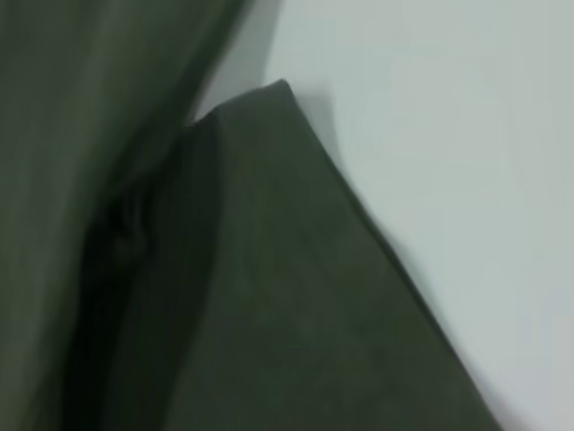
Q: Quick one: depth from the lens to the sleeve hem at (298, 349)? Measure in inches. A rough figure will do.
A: 9 inches
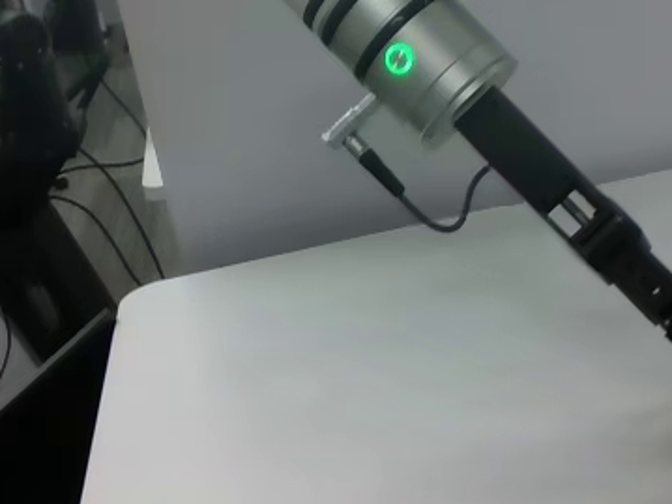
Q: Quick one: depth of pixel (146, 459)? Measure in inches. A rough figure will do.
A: 24 inches
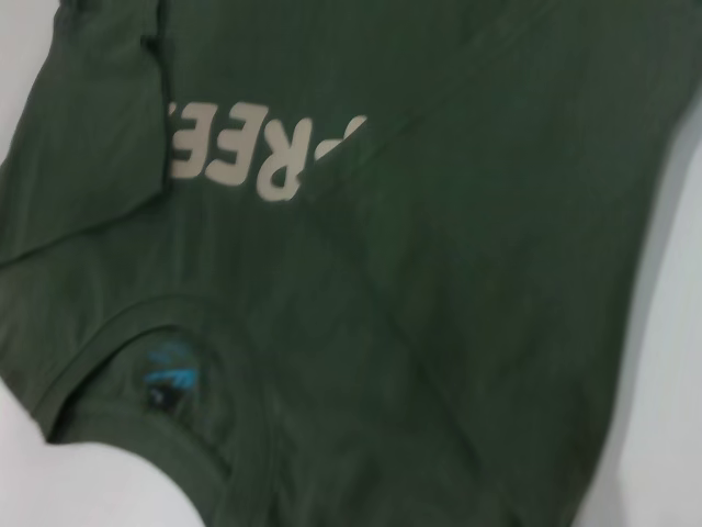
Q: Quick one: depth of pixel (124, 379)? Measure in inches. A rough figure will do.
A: 16 inches
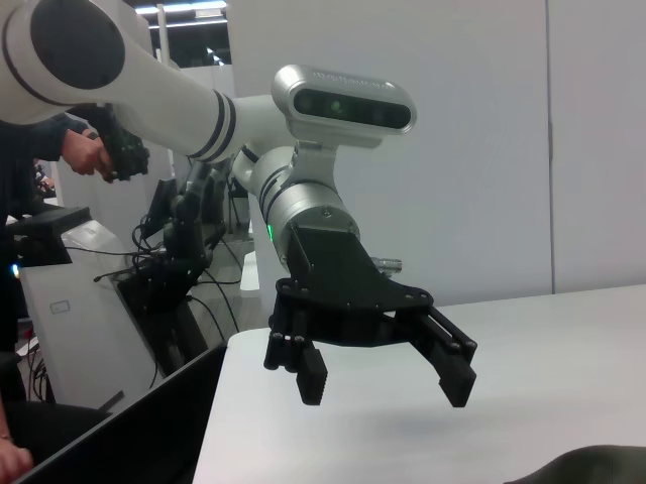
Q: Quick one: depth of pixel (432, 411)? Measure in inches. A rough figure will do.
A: 21 inches
